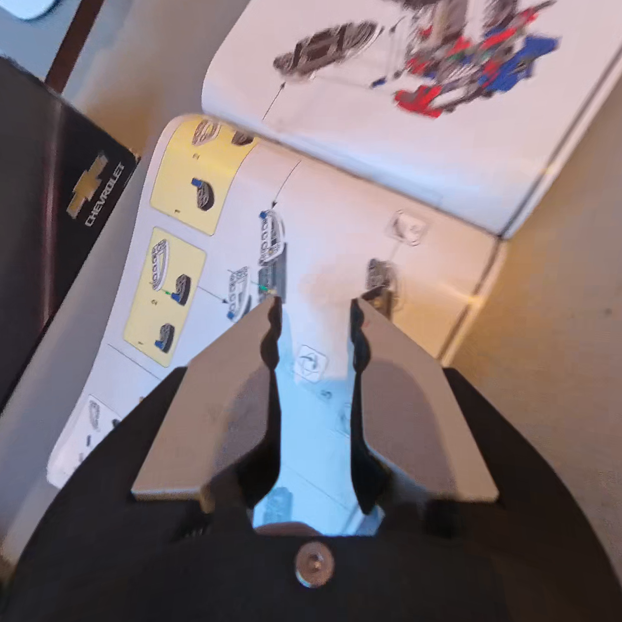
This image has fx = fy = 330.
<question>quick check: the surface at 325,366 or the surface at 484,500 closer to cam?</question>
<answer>The surface at 484,500 is the nearer one.</answer>
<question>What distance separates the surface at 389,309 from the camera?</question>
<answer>It's about 15.4 cm away.</answer>
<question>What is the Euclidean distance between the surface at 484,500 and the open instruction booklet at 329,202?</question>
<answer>Somewhere around 14.0 cm.</answer>
